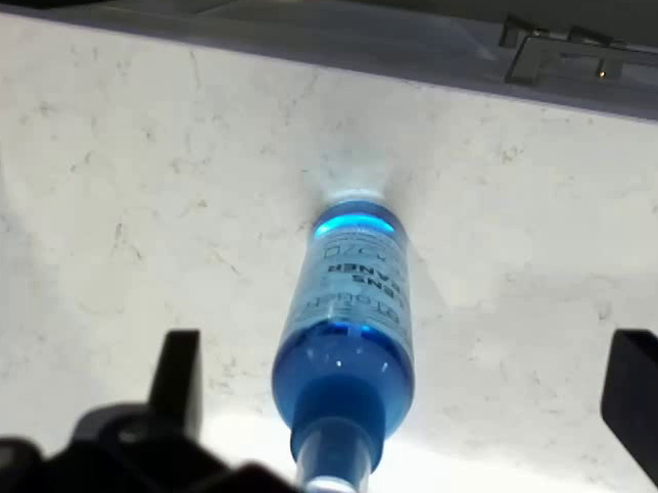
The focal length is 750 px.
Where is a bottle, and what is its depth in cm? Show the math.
Location: (353, 303)
Endpoints: (281, 337), (414, 374)
Apparent size = sqrt((414 - 281)^2 + (374 - 337)^2) = 138 px
Physical size: about 4.4 cm
Distance = focal length * physical size / apparent size = 750 * 4.4 / 138 = 23.9 cm
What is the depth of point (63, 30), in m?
0.352
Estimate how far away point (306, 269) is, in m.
0.306
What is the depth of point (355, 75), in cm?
34.3
